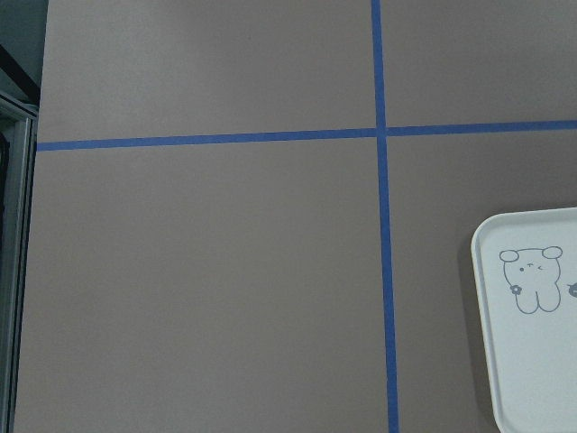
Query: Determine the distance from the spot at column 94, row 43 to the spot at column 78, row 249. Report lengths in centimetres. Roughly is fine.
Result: 25 centimetres.
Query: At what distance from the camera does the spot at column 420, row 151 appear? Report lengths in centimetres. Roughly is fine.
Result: 44 centimetres.
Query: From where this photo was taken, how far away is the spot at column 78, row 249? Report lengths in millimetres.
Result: 463 millimetres.
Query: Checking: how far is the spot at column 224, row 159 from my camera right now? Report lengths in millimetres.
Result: 462 millimetres.
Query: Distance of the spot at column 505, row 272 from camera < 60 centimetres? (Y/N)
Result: Y.
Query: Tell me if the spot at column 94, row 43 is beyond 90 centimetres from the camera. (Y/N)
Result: N.
